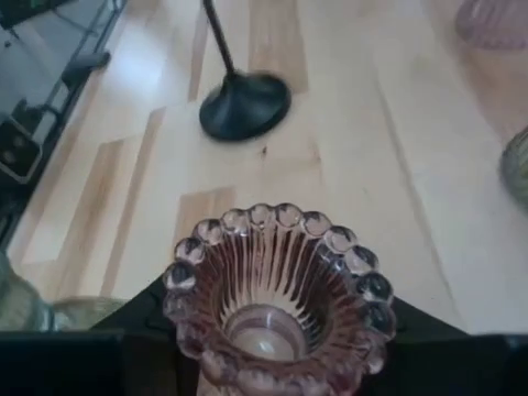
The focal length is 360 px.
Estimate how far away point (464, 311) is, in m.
0.14
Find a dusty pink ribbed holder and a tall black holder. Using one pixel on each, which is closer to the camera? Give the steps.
Dusty pink ribbed holder: pixel (277, 303), depth ≈ 9.0 cm
Tall black holder: pixel (245, 106), depth ≈ 24.4 cm
Comparison: 9.0 < 24.4
Closer: dusty pink ribbed holder
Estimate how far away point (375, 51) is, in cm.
25.2
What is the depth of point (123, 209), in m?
0.25
